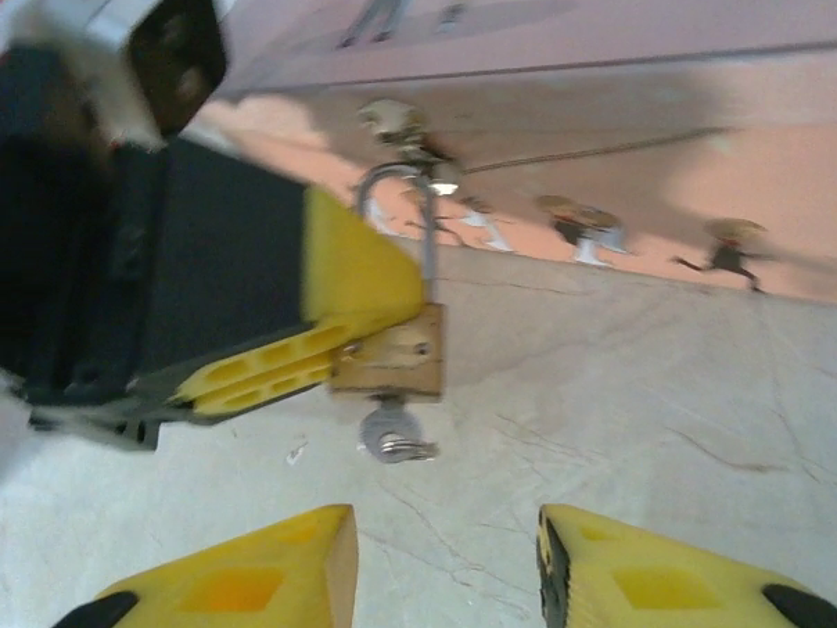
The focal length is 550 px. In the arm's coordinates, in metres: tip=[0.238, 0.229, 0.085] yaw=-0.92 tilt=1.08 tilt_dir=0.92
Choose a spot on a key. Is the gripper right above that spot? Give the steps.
Key: at (392, 431)
Where the gripper would land: (566, 581)
Offset right in the image ≈ -0.033 m
Offset up in the image ≈ 0.035 m
Image right, in the arm's axes = (cos(yaw), sin(yaw)) = (cos(-0.92), sin(-0.92)) = (0.606, -0.796)
Image up, in the arm's axes = (-sin(yaw), cos(yaw)) = (0.796, 0.606)
Move = offset right * image right + offset up * image up = -0.033 * (0.606, -0.796) + 0.035 * (0.796, 0.606) = (0.008, 0.047) m
Goal = tip + move = (0.238, 0.229) + (0.008, 0.047) = (0.246, 0.276) m
Distance to move = sqrt(0.008^2 + 0.047^2) = 0.048 m
Lined up (within 0.02 m)? 0.048 >= 0.02, so no
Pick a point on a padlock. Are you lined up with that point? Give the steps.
Padlock: at (395, 351)
Where the gripper would land: (566, 581)
Offset right in the image ≈ -0.022 m
Offset up in the image ≈ 0.050 m
Image right, in the arm's axes = (cos(yaw), sin(yaw)) = (cos(-0.92), sin(-0.92)) = (0.606, -0.796)
Image up, in the arm's axes = (-sin(yaw), cos(yaw)) = (0.796, 0.606)
Move = offset right * image right + offset up * image up = -0.022 * (0.606, -0.796) + 0.050 * (0.796, 0.606) = (0.026, 0.048) m
Goal = tip + move = (0.238, 0.229) + (0.026, 0.048) = (0.264, 0.277) m
Distance to move = sqrt(0.026^2 + 0.048^2) = 0.055 m
Lined up (within 0.02 m)? 0.055 >= 0.02, so no
